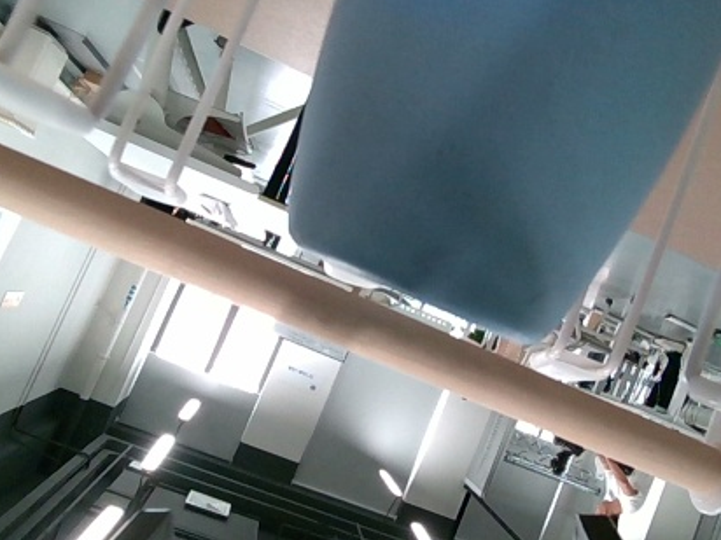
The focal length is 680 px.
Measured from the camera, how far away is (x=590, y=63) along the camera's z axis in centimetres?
10.2

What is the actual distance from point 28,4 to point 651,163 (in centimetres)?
11.3

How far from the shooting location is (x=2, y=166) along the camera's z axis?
155 mm

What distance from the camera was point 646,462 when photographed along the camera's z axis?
0.565 feet

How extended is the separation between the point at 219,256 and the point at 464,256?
0.226ft

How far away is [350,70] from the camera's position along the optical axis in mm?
114

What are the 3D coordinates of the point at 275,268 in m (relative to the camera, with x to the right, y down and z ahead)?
(-0.020, 0.000, 0.162)

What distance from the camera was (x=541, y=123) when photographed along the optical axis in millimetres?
105

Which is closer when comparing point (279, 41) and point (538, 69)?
point (538, 69)

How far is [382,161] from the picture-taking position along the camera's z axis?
11.1 centimetres

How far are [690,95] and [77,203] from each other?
0.418 ft

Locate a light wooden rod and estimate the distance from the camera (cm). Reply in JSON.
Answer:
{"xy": [310, 308], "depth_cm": 16.1}

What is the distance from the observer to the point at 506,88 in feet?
0.341

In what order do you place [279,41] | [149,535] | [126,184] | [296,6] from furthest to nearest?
[279,41] > [296,6] > [126,184] > [149,535]

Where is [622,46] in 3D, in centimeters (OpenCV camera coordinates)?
(4.0, -3.5, 10.1)

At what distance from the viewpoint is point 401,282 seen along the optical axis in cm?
11.4

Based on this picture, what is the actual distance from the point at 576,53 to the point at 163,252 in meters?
0.100

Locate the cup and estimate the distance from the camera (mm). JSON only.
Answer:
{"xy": [545, 55], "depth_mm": 102}

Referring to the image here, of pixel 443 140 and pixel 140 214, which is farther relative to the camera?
pixel 140 214
